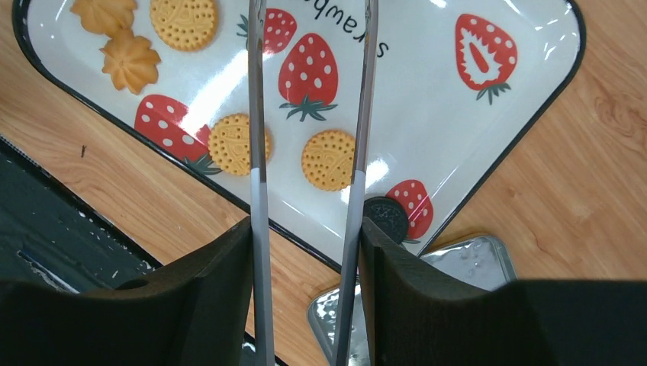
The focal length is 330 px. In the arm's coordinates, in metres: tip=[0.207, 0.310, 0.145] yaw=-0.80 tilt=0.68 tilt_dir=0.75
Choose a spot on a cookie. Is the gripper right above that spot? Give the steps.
Cookie: pixel (328, 160)
Spot straight below the gripper: (311, 179)
Error right in the image ≈ 0.013 m
Error up in the image ≈ 0.015 m
Image right, in the arm's axes = (cos(yaw), sin(yaw)) = (cos(-0.80), sin(-0.80)) = (0.697, -0.717)
Image up, in the arm's axes = (-sin(yaw), cos(yaw)) = (0.717, 0.697)
Move = error right × image right + error up × image up = 0.013 × (0.697, -0.717) + 0.015 × (0.717, 0.697) = (0.020, 0.001) m
New position = tip + move = (0.207, 0.310) + (0.020, 0.001) = (0.227, 0.311) m
Distance to move = √(0.020² + 0.001²) = 0.02002 m
Lined up (within 0.02 m)? 0.02002 ≥ 0.02, so no
